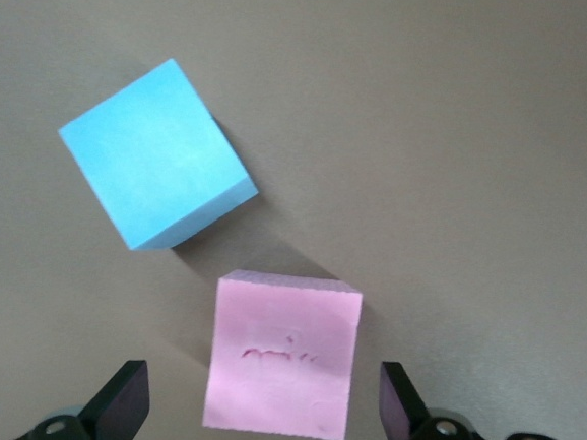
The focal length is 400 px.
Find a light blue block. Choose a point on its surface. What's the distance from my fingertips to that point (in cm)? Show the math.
Where the fingertips would meet: at (263, 383), depth ~ 16.4 cm
Light blue block: at (155, 159), depth ~ 16.6 cm
Forward = object depth - fingertip depth = 16.6 - 16.4 = 0.2 cm
Right of the fingertips ~ -4.6 cm
Down from the fingertips ~ -9.4 cm
Straight-line distance = sqrt(forward**2 + right**2 + down**2) = sqrt(0.2**2 + (-4.6)**2 + (-9.4)**2) = 10.5 cm
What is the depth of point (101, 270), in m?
0.22
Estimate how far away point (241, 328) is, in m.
0.17
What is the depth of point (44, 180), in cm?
22.5
